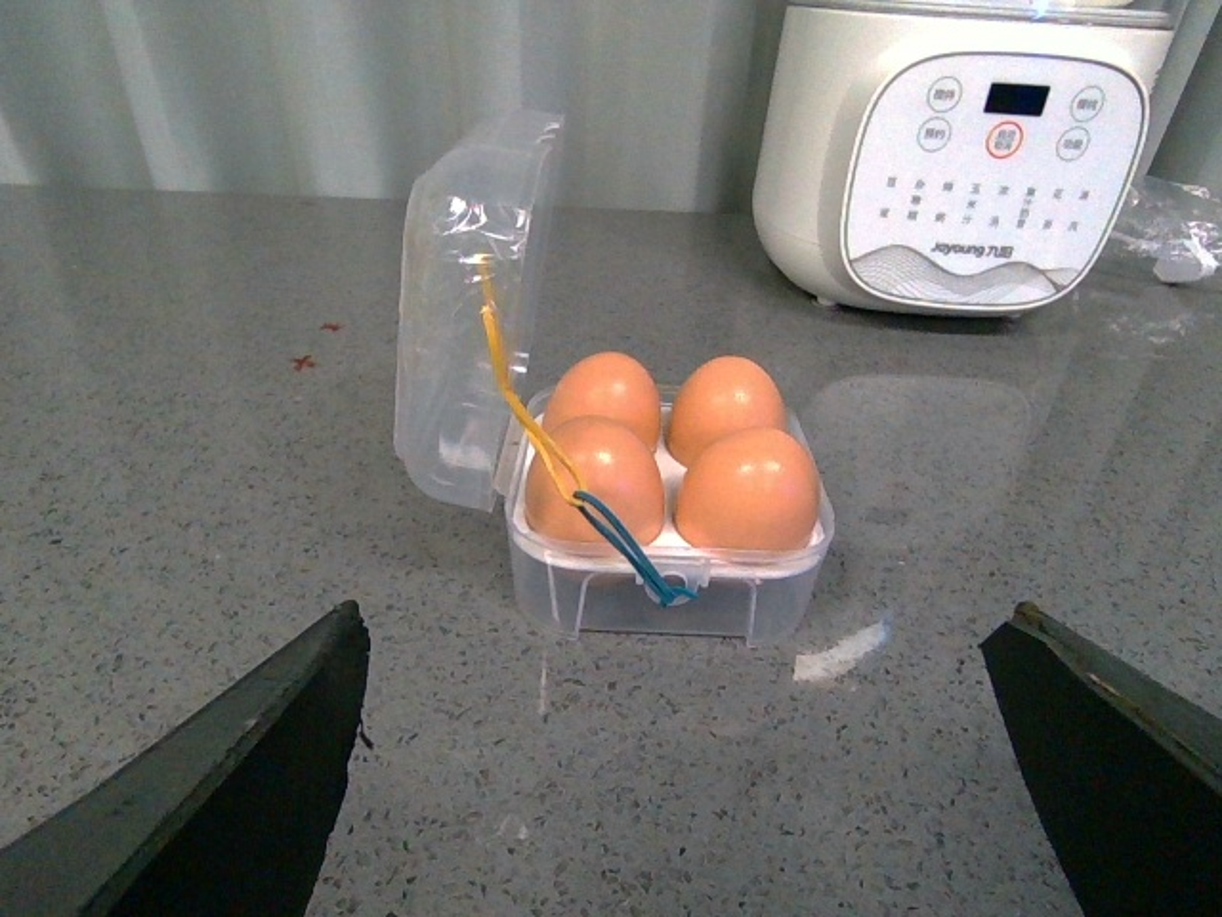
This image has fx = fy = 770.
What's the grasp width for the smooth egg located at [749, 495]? 4.0 centimetres
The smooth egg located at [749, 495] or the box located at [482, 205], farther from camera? The smooth egg
